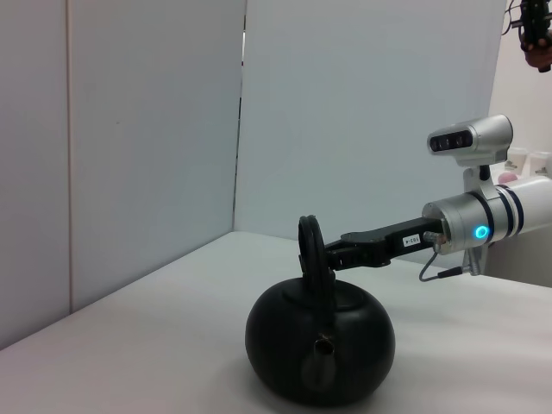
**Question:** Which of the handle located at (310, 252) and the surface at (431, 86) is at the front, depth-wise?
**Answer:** handle located at (310, 252)

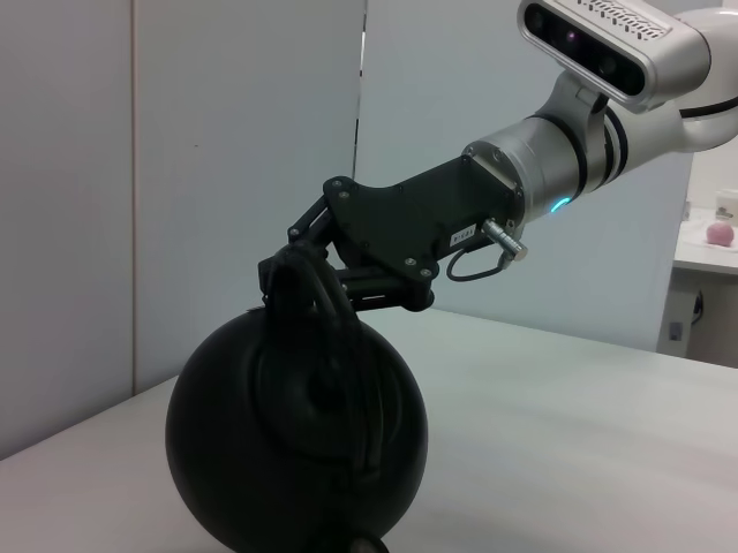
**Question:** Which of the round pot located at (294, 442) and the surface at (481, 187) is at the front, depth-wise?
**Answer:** round pot located at (294, 442)

